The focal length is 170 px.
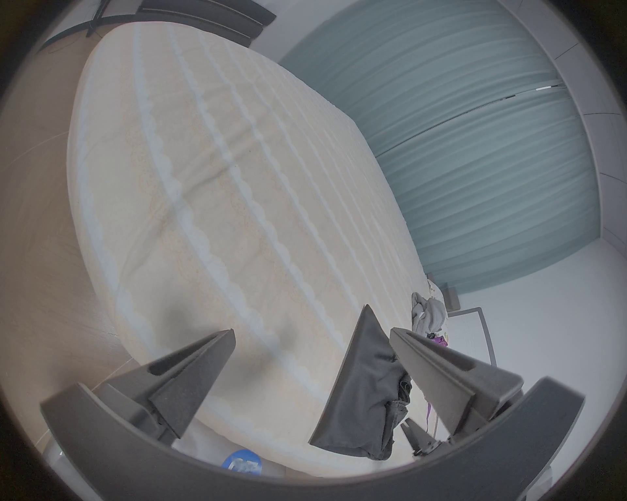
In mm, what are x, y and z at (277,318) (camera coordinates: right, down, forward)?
(-35, 68, 162)

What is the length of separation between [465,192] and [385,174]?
0.745 meters

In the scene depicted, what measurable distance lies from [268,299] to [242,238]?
65 millimetres

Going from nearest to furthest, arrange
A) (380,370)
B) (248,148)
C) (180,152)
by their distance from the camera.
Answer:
(180,152) < (248,148) < (380,370)

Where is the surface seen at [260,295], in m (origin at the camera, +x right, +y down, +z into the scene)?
(-0.050, 0.043, 0.156)

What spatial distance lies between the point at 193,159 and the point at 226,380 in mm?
204

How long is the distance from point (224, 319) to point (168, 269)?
2.33 inches

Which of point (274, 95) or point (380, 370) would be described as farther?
point (274, 95)

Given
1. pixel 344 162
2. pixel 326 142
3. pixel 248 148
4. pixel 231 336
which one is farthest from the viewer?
pixel 344 162

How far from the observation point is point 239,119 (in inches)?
7.81

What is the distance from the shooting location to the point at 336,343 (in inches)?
8.52

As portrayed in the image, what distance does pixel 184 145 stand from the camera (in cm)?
13.1

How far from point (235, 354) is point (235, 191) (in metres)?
0.158

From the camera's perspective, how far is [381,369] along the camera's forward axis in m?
0.266

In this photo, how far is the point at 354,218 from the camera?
38.7 centimetres

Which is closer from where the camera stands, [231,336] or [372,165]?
[231,336]

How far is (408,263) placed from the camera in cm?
77.5

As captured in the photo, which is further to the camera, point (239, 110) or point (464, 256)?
point (464, 256)

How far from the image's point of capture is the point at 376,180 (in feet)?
2.598

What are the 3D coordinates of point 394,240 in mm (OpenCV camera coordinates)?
(337, -42, 659)

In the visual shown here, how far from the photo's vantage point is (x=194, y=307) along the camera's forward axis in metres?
0.109

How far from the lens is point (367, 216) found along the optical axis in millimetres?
469

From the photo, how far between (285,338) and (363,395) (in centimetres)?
17.6
